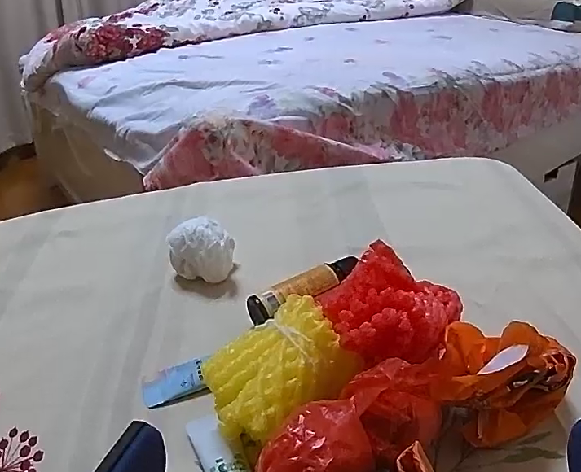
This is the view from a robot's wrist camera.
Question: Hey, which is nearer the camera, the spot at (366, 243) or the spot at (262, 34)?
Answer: The spot at (366, 243).

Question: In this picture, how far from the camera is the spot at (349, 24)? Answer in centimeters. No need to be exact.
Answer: Approx. 151 cm.

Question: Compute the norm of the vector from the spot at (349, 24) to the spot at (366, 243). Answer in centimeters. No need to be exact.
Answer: Approx. 136 cm.

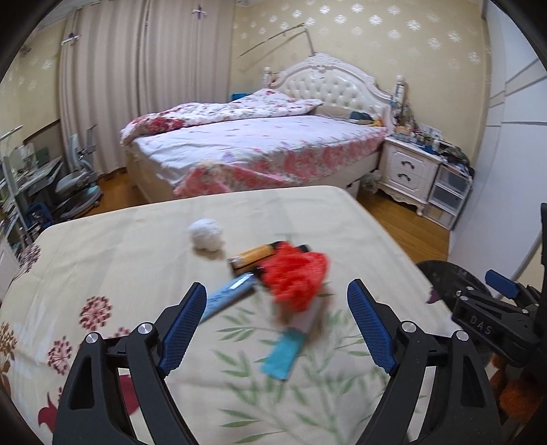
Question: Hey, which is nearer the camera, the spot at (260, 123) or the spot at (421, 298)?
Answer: The spot at (421, 298).

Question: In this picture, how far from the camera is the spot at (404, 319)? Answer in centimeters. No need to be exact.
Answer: Approx. 19 cm.

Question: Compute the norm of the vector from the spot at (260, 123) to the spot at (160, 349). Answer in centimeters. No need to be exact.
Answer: Approx. 133 cm.

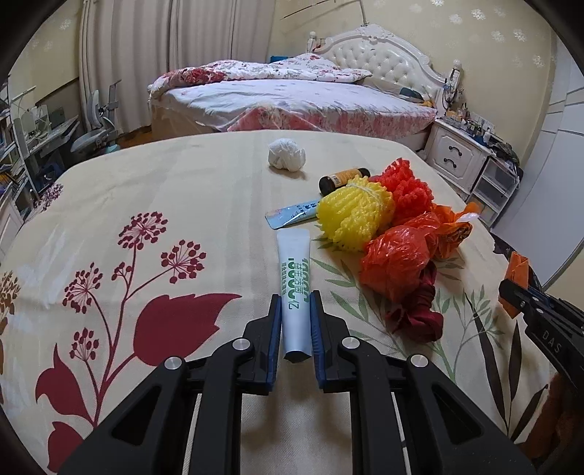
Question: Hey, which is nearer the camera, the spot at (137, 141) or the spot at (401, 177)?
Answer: The spot at (401, 177).

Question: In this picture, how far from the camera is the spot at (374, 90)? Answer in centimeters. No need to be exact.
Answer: Approx. 145 cm.

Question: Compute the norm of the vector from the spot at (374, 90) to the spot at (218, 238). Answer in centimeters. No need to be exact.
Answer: Approx. 194 cm.

